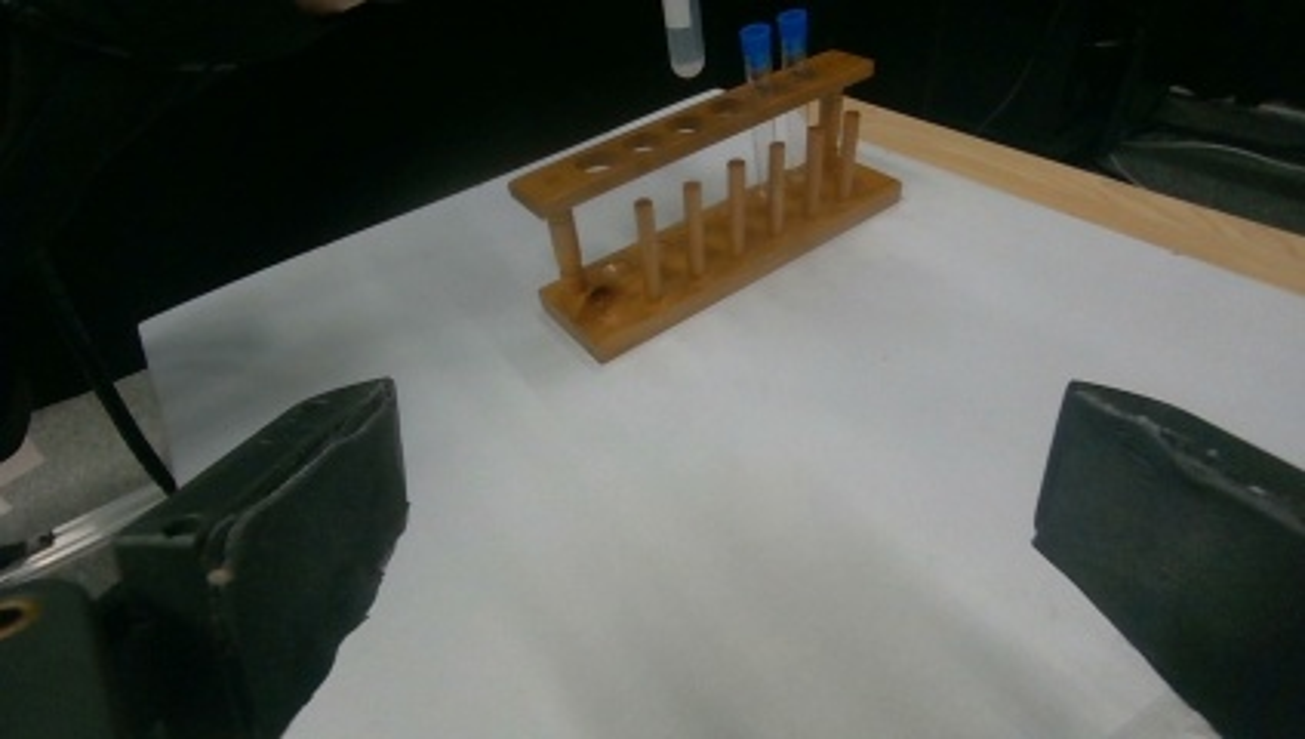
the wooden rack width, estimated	105 mm
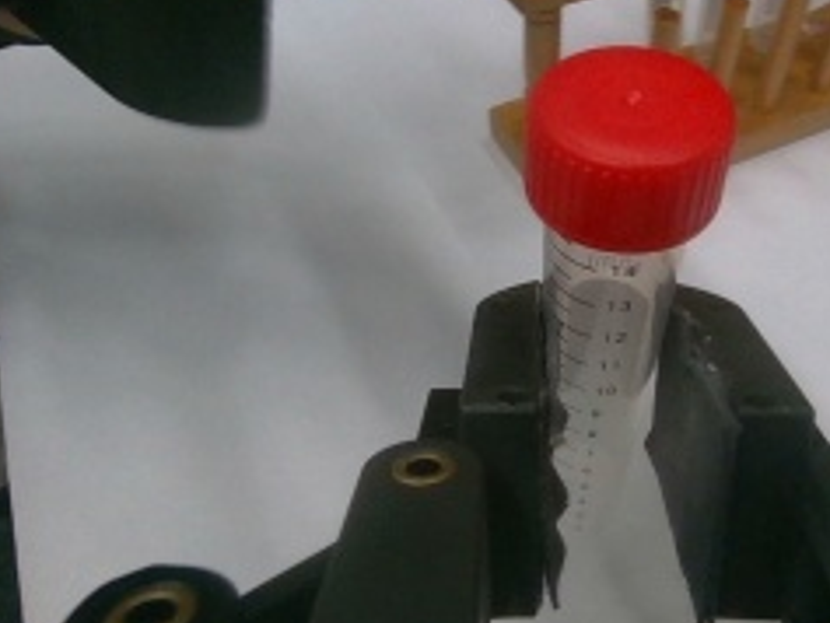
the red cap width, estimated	16 mm
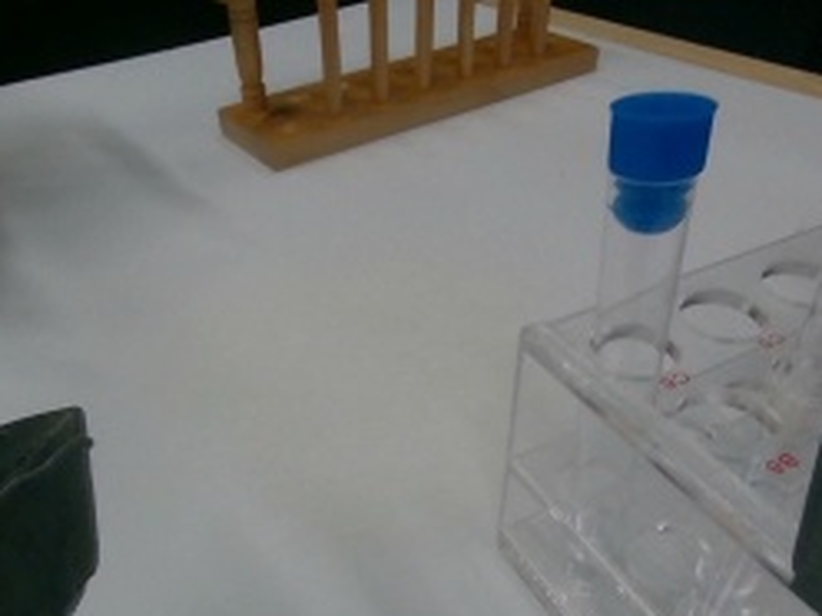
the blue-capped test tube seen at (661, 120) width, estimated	14 mm
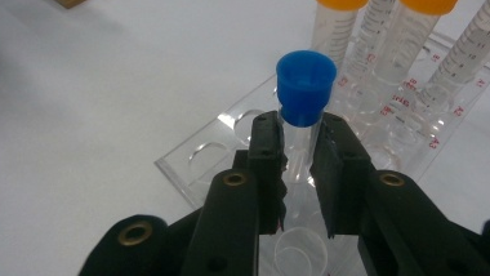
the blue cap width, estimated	12 mm
